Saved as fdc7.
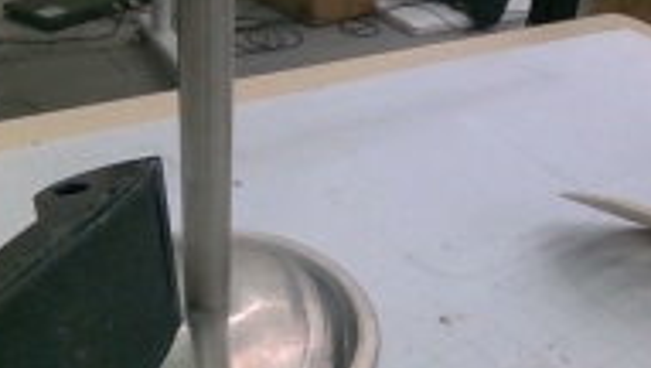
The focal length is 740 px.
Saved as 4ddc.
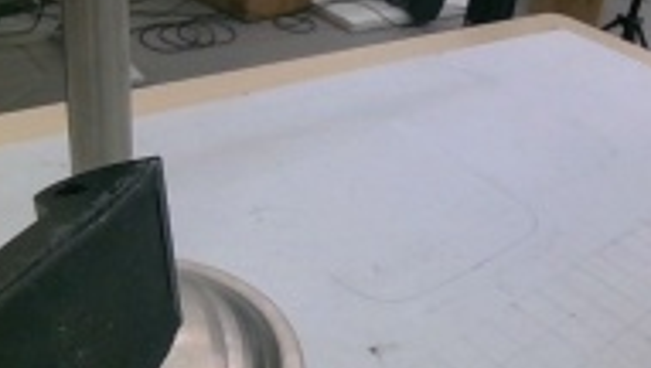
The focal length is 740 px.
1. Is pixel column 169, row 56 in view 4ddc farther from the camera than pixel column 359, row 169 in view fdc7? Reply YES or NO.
YES
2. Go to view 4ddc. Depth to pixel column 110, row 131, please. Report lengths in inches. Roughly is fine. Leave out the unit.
10
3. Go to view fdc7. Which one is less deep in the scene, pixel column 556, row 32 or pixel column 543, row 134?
pixel column 543, row 134
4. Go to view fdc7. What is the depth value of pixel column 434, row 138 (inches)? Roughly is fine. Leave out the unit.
20
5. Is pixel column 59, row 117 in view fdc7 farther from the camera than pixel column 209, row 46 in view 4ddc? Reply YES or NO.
NO
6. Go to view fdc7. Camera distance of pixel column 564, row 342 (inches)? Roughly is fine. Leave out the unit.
14
